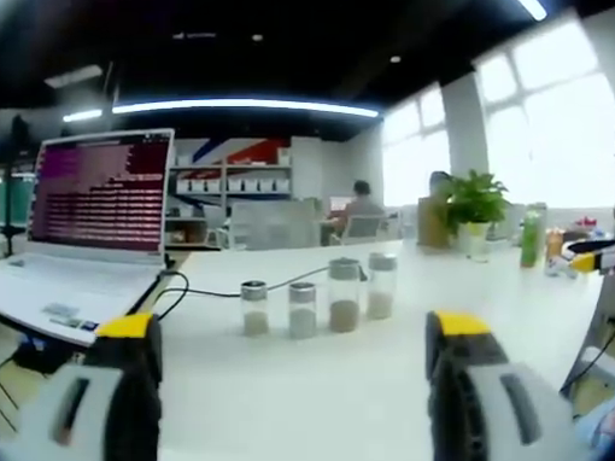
* **viewer distance to the white table at <300, 402>:** 24.1cm
* **the open laptop at <83, 220> depth value:** 32.0cm
* **the surface at <476, 266> camera distance:** 74.4cm
* **3D dist the white table at <300, 402> to the open laptop at <83, 220>:** 45.4cm
* **depth of the surface at <379, 324>:** 44.1cm
* **distant one of the surface at <358, 147>, the surface at <277, 214>:** The surface at <358, 147>
* **camera range to the surface at <247, 82>:** 322.2cm
* **sensor-to-surface at <181, 360> distance:** 30.1cm
